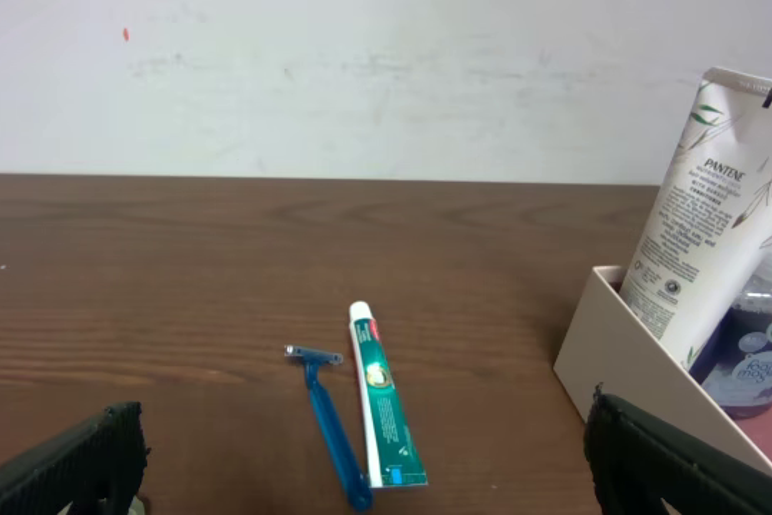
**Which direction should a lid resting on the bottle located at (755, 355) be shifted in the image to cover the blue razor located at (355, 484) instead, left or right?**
Left

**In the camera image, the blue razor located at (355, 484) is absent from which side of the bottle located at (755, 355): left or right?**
Right

